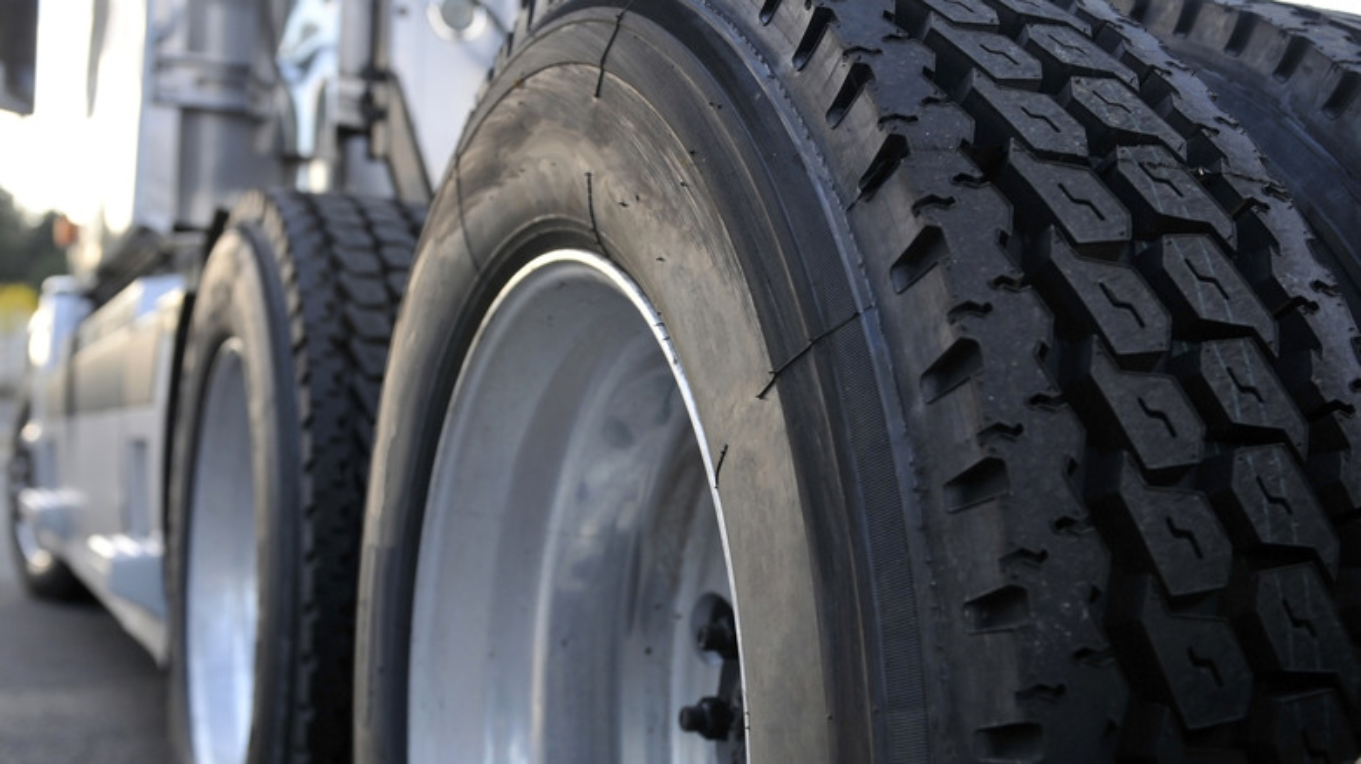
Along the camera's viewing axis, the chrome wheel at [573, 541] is 1.66 meters out.
